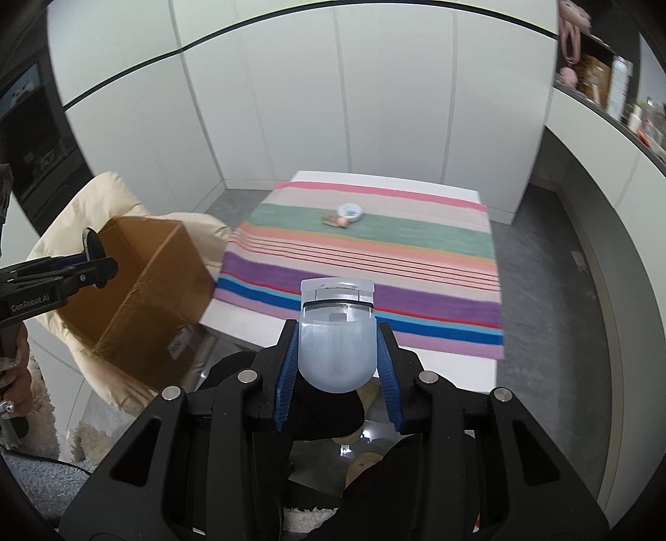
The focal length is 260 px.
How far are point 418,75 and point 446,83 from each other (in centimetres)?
11.7

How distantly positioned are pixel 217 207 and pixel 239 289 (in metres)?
1.237

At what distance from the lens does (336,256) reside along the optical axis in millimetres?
527

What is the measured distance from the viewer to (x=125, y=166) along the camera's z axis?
33.81 inches

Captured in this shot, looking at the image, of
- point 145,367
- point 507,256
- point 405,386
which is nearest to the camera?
point 405,386

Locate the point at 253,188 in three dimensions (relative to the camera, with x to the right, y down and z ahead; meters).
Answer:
(-0.525, -0.486, 1.578)

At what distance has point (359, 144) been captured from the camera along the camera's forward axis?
1137mm

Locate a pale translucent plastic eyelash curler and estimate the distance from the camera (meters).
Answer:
(336, 333), 0.112 meters

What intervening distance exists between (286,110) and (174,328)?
3.681 ft

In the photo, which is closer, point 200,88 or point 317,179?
point 317,179

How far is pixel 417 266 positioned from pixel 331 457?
63.7 cm

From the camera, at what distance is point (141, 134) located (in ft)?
2.906

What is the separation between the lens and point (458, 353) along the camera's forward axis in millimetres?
366

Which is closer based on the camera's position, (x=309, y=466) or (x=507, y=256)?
(x=309, y=466)

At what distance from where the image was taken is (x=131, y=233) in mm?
475

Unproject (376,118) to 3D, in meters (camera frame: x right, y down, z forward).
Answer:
(0.192, -0.645, 1.006)

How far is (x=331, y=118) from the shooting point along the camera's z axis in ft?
3.512

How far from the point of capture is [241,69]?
3.102ft

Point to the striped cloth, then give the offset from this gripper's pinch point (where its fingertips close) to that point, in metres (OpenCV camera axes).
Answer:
(416, 249), offset (0.171, -0.065, 0.387)
